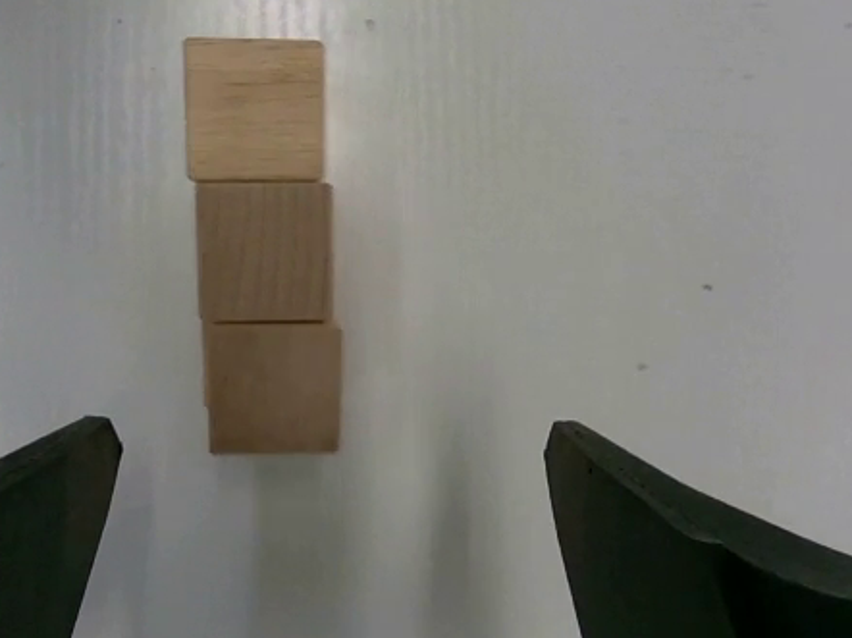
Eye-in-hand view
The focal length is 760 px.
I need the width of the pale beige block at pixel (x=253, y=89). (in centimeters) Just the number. 2.9
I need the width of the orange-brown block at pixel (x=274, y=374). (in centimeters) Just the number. 3.0
